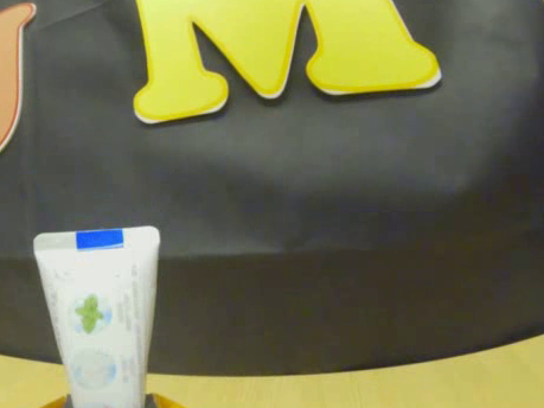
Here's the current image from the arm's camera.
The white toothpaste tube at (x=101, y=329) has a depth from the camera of 92 millimetres.
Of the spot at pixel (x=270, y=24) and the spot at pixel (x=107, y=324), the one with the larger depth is the spot at pixel (x=270, y=24).
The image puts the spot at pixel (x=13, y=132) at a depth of 430 millimetres.
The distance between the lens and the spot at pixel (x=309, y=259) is 386 millimetres.
